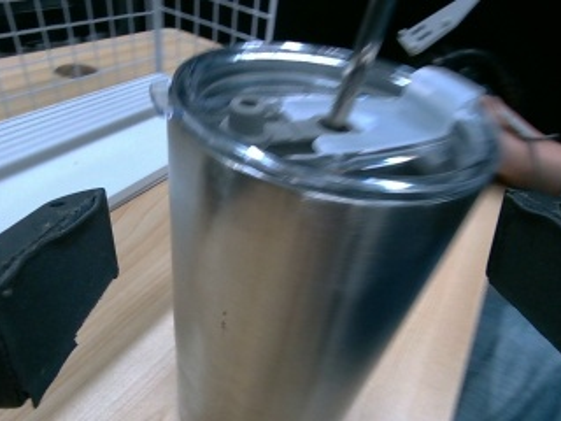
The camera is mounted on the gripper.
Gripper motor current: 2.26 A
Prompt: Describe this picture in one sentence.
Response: A shiny metal tumbler with a clear lid and a straw stands on a light wooden surface between two dark gripper fingers, with a white wire grid behind it and part of a person's hand at the right.

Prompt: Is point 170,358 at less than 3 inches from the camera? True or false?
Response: false

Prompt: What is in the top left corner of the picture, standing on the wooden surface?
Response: A white wire grid

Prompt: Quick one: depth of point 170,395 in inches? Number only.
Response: 7.5

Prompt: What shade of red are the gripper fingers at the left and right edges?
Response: The gripper fingers aren't red; they are black.

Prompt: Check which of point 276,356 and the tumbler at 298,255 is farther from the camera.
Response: point 276,356

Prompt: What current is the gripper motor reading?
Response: 2.26 A

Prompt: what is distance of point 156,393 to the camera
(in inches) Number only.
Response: 7.5

